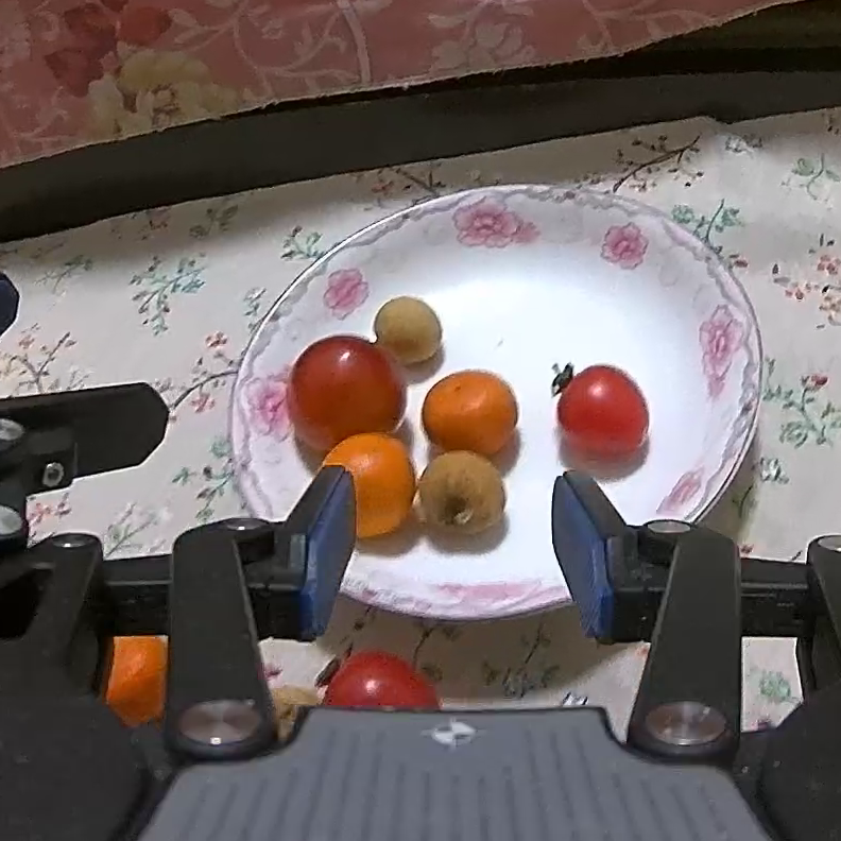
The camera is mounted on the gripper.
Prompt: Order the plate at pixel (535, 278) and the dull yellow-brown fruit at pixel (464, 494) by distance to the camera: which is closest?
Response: the dull yellow-brown fruit

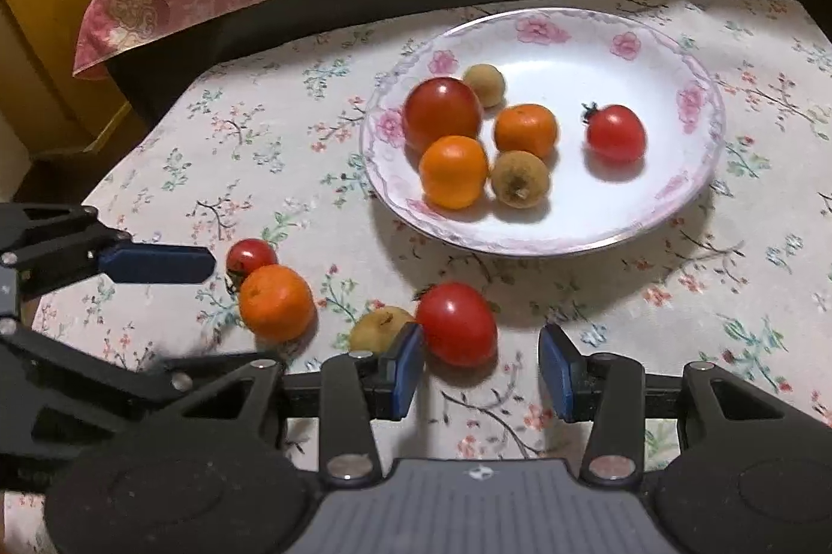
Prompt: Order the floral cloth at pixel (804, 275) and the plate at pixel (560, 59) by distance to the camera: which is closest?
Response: the floral cloth

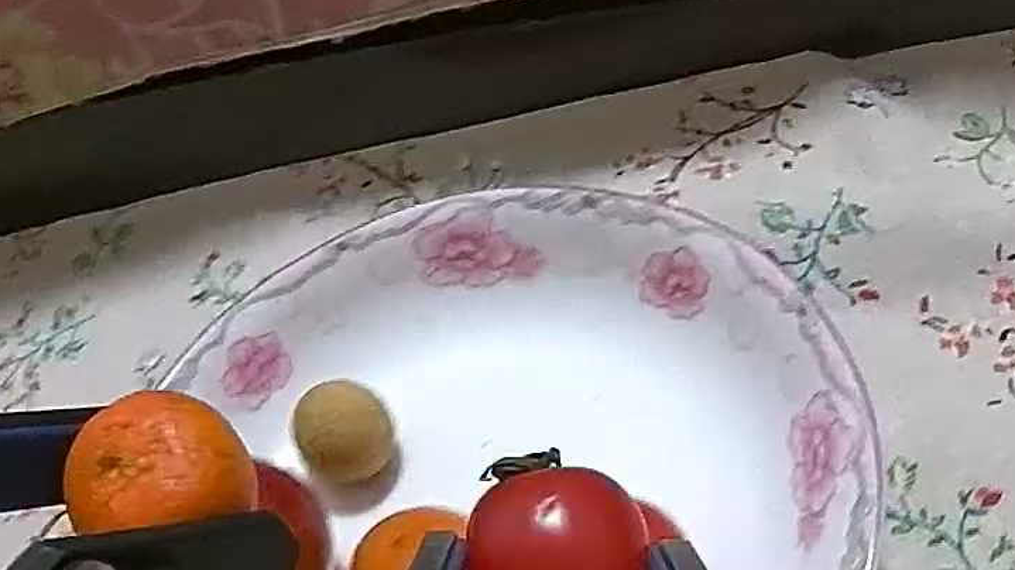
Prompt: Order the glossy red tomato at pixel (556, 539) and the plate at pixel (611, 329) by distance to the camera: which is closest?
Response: the glossy red tomato

